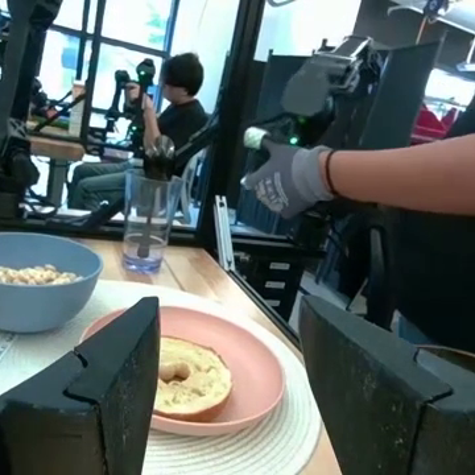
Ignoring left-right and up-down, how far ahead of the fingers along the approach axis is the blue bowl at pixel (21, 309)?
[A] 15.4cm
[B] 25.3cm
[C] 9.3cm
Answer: B
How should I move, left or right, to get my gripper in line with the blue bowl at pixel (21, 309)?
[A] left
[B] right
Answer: A
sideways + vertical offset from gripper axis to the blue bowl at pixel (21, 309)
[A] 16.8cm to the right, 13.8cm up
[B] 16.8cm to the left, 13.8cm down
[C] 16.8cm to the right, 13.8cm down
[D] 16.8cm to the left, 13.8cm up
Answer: B
